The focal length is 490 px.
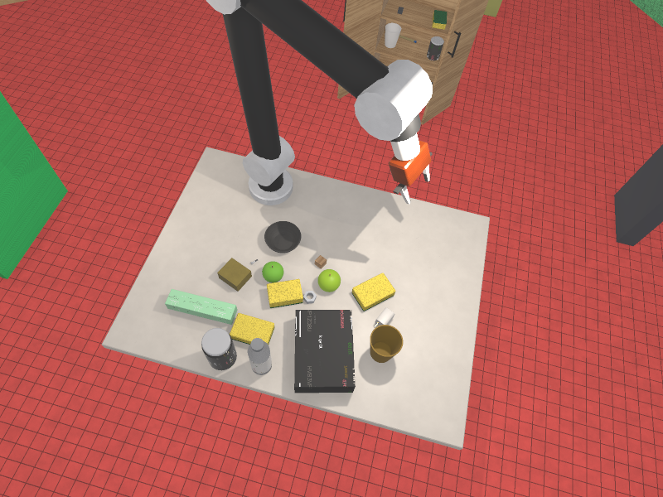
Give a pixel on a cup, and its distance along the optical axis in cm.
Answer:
[384, 343], 132.2 cm

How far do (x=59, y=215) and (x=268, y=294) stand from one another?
1.576 meters

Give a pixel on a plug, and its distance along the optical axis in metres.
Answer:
(384,317), 1.325 metres

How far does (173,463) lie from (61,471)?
40.9cm

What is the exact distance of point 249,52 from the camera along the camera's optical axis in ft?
3.605

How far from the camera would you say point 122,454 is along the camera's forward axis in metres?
1.860

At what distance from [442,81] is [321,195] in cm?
141.4

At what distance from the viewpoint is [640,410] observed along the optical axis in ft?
6.784

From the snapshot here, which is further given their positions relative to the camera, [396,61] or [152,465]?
[152,465]

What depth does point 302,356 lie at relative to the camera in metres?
1.231

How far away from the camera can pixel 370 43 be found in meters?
2.712

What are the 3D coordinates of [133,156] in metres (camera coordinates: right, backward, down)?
(-1.051, -2.580, -0.487)

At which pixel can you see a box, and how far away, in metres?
(201, 306), 1.307 metres

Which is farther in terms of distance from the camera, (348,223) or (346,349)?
(348,223)

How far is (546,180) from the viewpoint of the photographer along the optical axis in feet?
8.769

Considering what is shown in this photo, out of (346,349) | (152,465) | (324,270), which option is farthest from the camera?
(152,465)

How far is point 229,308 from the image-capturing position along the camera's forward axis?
130.9 cm

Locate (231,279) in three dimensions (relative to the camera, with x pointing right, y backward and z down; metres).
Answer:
(-0.279, -1.355, 0.087)

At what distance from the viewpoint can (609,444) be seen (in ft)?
6.528

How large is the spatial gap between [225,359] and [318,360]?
9.07 inches

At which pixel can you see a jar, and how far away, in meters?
(219, 349), 1.158 meters
